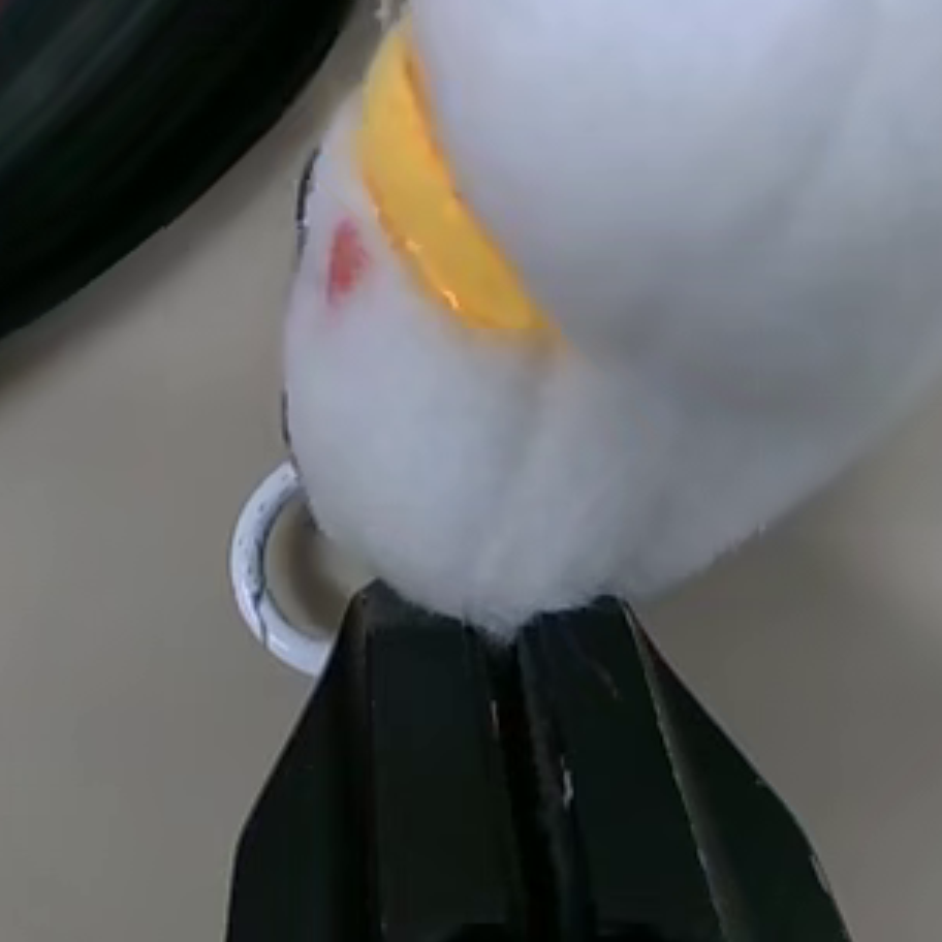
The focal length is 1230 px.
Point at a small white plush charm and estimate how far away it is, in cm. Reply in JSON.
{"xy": [689, 199], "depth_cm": 6.2}
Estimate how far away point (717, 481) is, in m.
0.078
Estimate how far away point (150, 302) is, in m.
0.128
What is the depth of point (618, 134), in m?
0.061
